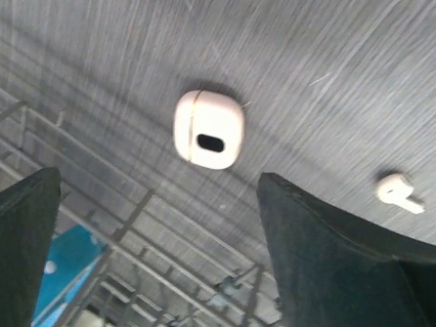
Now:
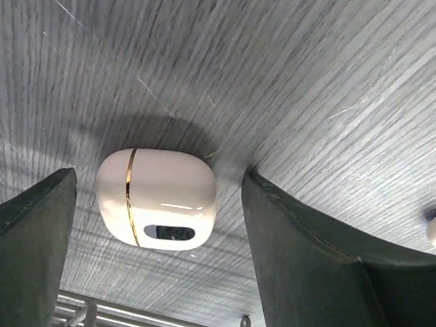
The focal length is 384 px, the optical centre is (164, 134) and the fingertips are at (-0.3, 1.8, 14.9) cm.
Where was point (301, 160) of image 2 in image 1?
[296, 116]
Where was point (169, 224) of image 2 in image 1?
[211, 136]
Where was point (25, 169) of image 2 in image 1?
[136, 105]
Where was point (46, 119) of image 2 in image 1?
[160, 68]
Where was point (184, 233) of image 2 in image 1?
[219, 145]
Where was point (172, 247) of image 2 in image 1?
[210, 164]
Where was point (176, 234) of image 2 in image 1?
[214, 146]
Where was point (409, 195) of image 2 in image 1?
[364, 157]
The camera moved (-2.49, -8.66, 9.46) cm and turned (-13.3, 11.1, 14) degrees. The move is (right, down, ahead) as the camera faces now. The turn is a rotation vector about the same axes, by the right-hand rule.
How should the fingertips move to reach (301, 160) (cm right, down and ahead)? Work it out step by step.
Match in image 1: (296, 116)
Lens distortion: small
Without the rotation = (296, 116) rotated by (13.3, -11.1, -14) degrees = (203, 4)
Disparity in y = 4 − 160 = -156 px
Pixels from centre = 4 − 134 = -130 px
Depth = (focal length × move down − pixels from centre × move ahead) / disparity = (384 × (-8.66) − (-130) × 9.46) / (-156) = (-3325.44 − (-1229.8)) / (-156) = -2095.64 / (-156) = 13.4 cm
Right of the camera = (x − centre x) × depth / focal length = (301 − 164) × 13.4 / 384 = 4.8 cm
Down from the camera = (y − centre y) × depth / focal length = (160 − 134) × 13.4 / 384 = 0.9 cm
From the fingertips = (right, down, depth) − fingertips = (4.8, 0.9, 13.4) − (-0.3, 1.8, 14.9) = (5.1, -0.9, -1.5) cm
Would the fingertips close on that exact spot? no
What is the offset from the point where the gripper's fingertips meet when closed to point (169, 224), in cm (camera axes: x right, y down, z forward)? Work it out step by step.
Match in image 1: (211, 136)
Lens distortion: small
Without the rotation = (211, 136) rotated by (13.3, -11.1, -14) degrees = (125, 44)
Disparity in y = 44 − 224 = -180 px
Pixels from centre = 44 − 134 = -90 px
Depth = (focal length × move down − pixels from centre × move ahead) / disparity = (384 × (-8.66) − (-90) × 9.46) / (-180) = (-3325.44 − (-851.4)) / (-180) = -2474.04 / (-180) = 13.7 cm
Right of the camera = (x − centre x) × depth / focal length = (169 − 164) × 13.7 / 384 = 0.2 cm
Down from the camera = (y − centre y) × depth / focal length = (224 − 134) × 13.7 / 384 = 3.2 cm
From the fingertips = (right, down, depth) − fingertips = (0.2, 3.2, 13.7) − (-0.3, 1.8, 14.9) = (0.5, 1.4, -1.2) cm
Would the fingertips close on that exact spot? yes
